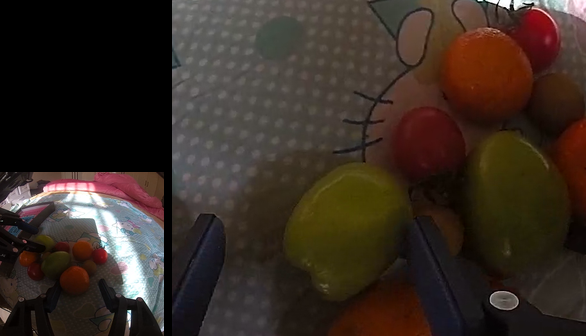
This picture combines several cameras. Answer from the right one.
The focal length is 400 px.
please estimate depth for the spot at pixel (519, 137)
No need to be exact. 14 centimeters
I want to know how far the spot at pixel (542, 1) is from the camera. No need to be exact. 18 centimeters
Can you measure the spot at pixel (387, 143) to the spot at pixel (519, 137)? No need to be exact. 5 centimeters
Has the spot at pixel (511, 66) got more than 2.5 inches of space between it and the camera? Yes
